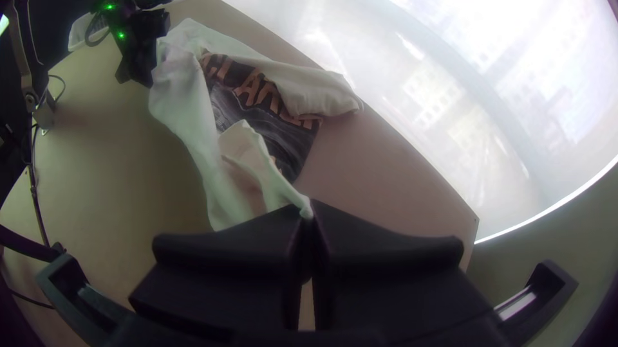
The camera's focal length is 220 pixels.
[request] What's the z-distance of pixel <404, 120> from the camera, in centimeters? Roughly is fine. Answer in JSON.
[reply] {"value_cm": 72}
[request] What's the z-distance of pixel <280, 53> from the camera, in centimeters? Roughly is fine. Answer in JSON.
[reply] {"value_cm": 54}
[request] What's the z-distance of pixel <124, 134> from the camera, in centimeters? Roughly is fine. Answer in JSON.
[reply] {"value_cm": 30}
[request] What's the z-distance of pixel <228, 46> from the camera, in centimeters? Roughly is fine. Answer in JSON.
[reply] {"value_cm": 50}
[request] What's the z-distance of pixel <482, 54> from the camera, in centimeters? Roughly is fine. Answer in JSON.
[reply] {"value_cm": 42}
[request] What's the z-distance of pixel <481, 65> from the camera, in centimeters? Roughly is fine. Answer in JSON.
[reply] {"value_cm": 44}
